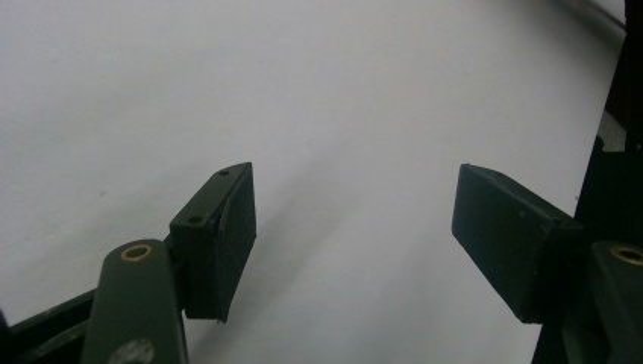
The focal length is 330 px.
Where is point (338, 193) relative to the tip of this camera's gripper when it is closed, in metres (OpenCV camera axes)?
(-0.002, 0.003, 0.047)

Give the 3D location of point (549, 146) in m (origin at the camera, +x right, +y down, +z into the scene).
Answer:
(0.156, -0.025, 0.223)

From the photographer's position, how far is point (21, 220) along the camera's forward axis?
0.378 ft

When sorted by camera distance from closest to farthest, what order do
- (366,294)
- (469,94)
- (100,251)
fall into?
(100,251), (366,294), (469,94)

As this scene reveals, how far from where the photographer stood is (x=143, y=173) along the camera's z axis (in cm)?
13.4

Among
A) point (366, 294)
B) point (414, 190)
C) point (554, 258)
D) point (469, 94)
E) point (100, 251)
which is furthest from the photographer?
point (469, 94)

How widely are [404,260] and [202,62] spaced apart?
13.9cm

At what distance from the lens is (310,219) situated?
149 millimetres

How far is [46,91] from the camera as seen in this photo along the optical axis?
0.14m

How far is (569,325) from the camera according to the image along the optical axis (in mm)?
68

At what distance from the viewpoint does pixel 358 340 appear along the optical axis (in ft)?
0.44

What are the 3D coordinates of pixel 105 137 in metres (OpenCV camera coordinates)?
(-0.090, -0.019, 0.136)

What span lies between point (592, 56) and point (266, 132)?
314mm

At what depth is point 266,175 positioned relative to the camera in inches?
5.94

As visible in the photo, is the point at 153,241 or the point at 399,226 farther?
the point at 399,226

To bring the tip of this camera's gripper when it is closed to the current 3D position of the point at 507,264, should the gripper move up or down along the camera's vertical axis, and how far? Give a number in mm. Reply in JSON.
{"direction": "down", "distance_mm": 19}

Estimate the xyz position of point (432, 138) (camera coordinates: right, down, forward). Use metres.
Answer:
(0.065, -0.025, 0.192)

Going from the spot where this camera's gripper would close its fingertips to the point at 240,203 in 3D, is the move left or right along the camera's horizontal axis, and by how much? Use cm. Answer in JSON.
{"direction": "left", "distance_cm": 3.1}

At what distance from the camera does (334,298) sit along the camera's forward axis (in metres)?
0.14

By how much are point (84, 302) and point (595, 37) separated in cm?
42.5

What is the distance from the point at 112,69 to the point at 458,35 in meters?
0.23

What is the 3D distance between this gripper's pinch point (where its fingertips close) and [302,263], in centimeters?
4.6

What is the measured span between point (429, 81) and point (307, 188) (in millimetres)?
119

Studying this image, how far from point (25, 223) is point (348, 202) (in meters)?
0.12

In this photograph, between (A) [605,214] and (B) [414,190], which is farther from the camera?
(A) [605,214]

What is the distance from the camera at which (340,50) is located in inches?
7.86
